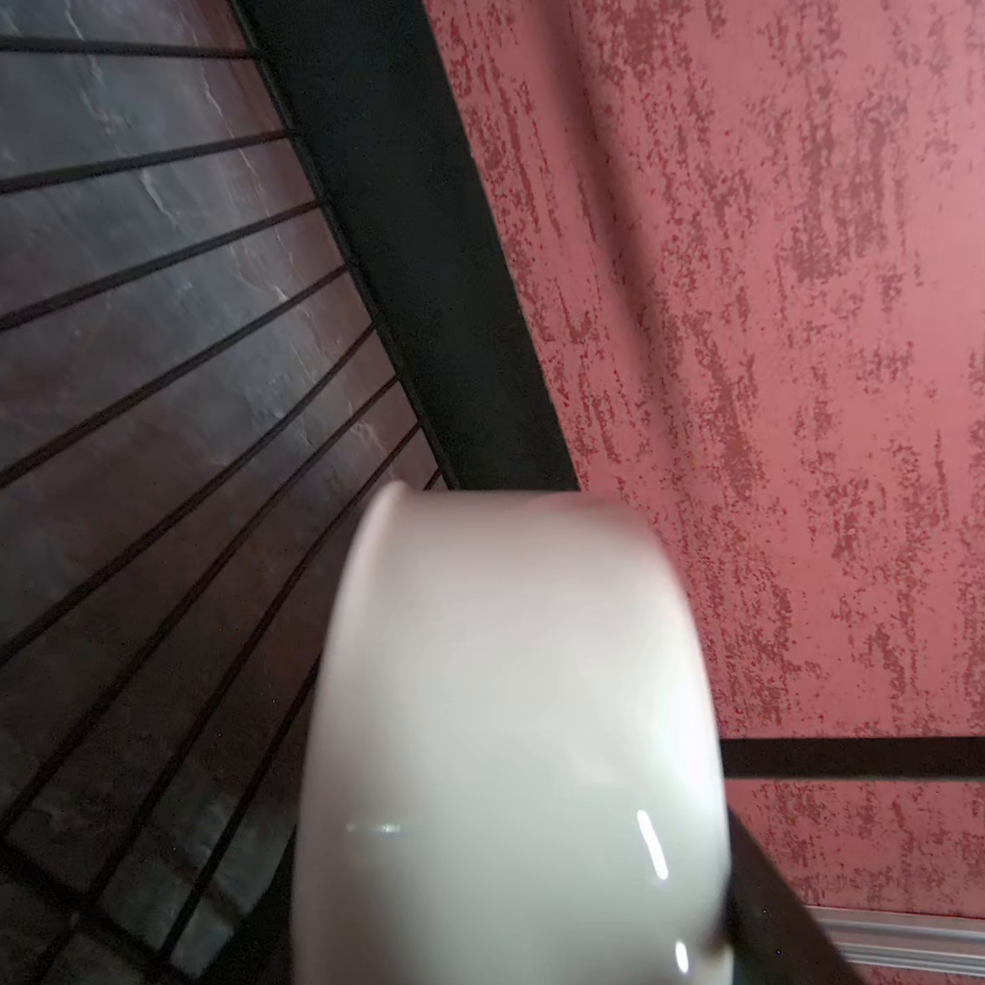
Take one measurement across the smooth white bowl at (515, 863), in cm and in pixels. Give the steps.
Real size ≈ 5.0 cm
Edges: (308, 748), (717, 748)
Size in the image = 717 - 308 = 409 px
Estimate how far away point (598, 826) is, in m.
0.07
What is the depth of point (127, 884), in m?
0.11
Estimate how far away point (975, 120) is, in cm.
27.2
